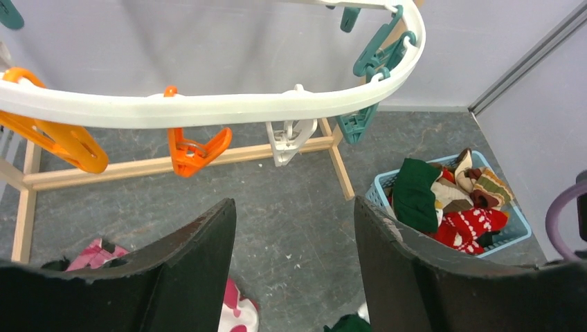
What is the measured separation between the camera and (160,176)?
599mm

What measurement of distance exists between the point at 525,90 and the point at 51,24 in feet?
3.38

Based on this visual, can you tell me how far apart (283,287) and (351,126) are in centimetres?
41.3

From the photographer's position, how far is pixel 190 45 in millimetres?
572

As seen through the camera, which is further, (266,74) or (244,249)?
(266,74)

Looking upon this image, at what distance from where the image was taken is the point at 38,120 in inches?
5.23

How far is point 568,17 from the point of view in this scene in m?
0.64

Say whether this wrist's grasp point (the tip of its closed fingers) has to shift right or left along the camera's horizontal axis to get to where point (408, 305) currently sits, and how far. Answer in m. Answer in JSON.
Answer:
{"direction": "right", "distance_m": 0.030}

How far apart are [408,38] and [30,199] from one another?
645mm

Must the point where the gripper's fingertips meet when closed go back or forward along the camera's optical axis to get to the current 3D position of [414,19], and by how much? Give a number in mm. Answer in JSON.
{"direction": "forward", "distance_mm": 87}

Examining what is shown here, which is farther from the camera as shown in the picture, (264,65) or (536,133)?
(536,133)

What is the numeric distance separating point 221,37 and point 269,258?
16.97 inches

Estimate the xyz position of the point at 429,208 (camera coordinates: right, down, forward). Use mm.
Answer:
(243, 77, 553)

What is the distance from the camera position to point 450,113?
0.85 m

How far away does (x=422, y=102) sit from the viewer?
2.741 feet

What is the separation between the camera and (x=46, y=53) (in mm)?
541

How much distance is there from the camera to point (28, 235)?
1.628 feet

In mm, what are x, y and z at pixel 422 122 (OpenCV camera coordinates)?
(339, -121, 814)

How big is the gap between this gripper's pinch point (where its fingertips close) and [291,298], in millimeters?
450

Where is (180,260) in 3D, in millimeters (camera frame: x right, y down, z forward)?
(-31, 24, 78)

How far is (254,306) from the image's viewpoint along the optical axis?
0.48 m

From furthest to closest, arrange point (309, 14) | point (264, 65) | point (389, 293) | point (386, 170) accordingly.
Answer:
point (386, 170) > point (264, 65) > point (309, 14) > point (389, 293)

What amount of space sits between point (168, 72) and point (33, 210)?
1.146 ft

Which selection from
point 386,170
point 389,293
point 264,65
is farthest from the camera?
point 386,170

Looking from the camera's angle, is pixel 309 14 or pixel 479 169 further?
pixel 479 169

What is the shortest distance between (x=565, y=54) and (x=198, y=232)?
899mm

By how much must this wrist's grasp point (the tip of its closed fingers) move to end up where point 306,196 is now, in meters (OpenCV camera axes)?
(0.021, 0.045, 0.493)
